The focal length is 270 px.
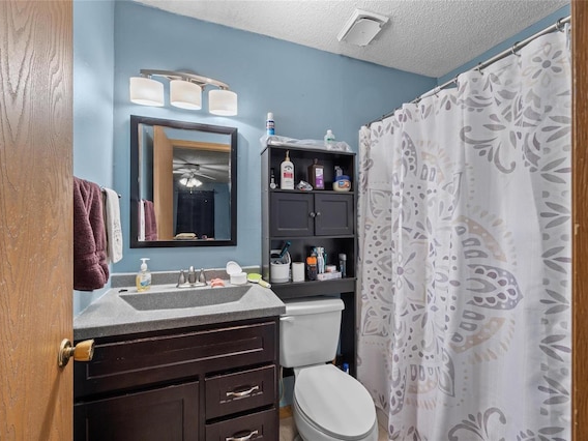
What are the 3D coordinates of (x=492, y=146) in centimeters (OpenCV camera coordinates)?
(82, -31, 111)

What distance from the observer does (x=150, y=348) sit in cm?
105

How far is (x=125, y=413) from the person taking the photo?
3.33 ft

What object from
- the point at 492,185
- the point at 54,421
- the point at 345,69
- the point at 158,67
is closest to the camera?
the point at 54,421

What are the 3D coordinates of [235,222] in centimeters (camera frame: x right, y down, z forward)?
(-37, 1, 175)

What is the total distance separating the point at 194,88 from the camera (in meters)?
1.58

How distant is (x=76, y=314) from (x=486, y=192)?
5.68 feet

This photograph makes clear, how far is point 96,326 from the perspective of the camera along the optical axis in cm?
98

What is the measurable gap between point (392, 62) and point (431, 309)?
1.84 meters

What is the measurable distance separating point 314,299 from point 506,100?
1.40 meters

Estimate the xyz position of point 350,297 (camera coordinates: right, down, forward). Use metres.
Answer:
(0.41, 0.56, 1.95)

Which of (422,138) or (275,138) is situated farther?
(275,138)

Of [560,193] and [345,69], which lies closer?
[560,193]

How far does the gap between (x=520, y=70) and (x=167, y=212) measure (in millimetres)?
1805

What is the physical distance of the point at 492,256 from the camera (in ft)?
3.63

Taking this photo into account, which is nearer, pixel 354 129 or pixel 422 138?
pixel 422 138

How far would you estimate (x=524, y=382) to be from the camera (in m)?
0.98

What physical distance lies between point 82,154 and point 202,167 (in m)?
0.64

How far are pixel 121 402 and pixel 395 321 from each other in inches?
52.1

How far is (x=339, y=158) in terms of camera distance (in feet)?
6.37

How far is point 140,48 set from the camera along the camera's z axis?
157 centimetres

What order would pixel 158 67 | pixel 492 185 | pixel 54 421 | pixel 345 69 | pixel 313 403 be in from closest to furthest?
1. pixel 54 421
2. pixel 492 185
3. pixel 313 403
4. pixel 158 67
5. pixel 345 69

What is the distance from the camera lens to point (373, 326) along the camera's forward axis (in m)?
1.83
